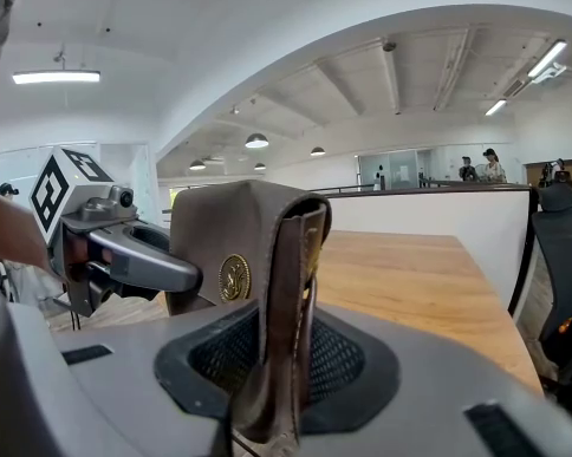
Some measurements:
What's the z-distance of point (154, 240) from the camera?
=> It's 6.9 inches away.
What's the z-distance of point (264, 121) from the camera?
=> It's 206.5 inches away.
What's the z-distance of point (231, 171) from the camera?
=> It's 250.1 inches away.
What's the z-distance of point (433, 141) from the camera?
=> It's 178.6 inches away.
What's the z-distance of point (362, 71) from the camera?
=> It's 124.1 inches away.
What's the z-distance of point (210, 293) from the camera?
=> It's 5.1 inches away.
